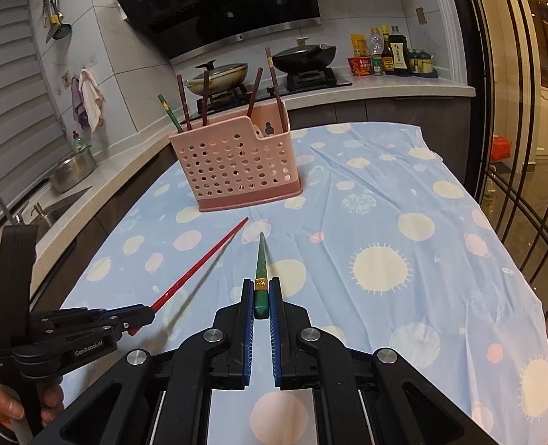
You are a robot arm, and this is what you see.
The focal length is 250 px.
[request] How far away from the viewer does pixel (121,55) sit? Tell me briefly.
[reply] 76.0 cm.
[request] What's the camera depth reading for the counter @ (400,90)? Tell me briefly.
[reply] Looks like 73.1 cm.
[request] Pixel (69,302) closer than 20 cm to the lens?
[reply] nope
[request] depth of pixel (156,140)
Tell me briefly.
[reply] 85.7 cm, roughly.
